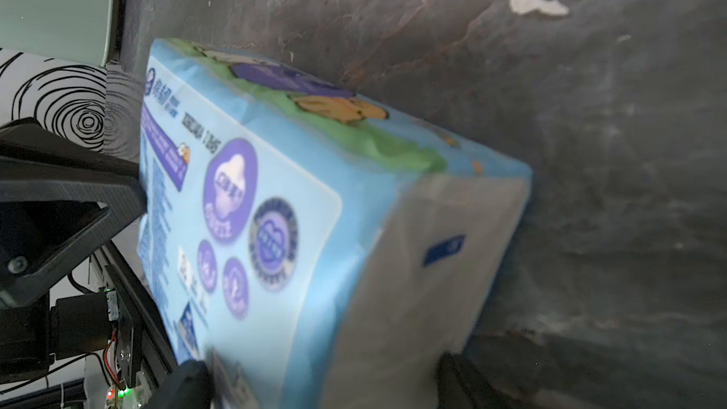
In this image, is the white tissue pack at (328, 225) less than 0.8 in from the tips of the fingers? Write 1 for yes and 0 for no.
0
